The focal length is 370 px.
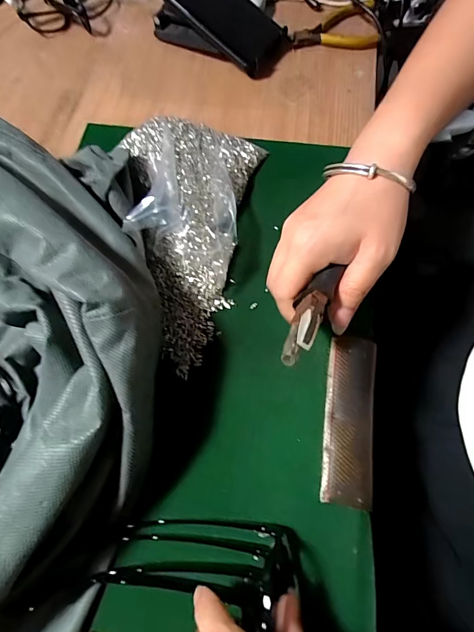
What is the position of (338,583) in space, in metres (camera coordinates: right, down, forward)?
(0.064, 0.169, 0.254)

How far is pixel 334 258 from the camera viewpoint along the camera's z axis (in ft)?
0.720

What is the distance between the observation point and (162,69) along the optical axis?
411 mm

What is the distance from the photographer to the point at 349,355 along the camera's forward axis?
29.6cm

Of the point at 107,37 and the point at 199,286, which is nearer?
the point at 199,286

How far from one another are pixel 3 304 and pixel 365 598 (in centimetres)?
29.1

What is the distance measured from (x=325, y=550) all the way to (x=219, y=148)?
33.4 cm

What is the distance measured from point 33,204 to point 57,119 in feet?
0.806

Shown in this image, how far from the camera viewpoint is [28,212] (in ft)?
0.717

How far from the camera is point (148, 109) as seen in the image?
0.403 m

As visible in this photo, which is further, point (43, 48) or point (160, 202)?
point (43, 48)

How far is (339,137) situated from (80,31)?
35.9 cm

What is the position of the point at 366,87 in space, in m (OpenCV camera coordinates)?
(0.144, -0.254, 0.398)

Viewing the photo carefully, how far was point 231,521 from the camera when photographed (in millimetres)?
270

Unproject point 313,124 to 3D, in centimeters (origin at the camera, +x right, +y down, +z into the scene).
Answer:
(8.1, -20.3, 37.9)

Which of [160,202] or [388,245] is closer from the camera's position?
[388,245]

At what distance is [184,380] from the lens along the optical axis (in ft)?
0.979

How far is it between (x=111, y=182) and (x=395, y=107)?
203mm

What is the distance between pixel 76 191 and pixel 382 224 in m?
0.210

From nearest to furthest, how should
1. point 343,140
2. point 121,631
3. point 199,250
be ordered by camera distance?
1. point 121,631
2. point 199,250
3. point 343,140

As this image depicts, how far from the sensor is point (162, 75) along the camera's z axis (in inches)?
15.99

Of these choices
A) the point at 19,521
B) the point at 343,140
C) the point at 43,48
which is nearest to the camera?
the point at 19,521

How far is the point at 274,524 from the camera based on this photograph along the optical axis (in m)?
0.269
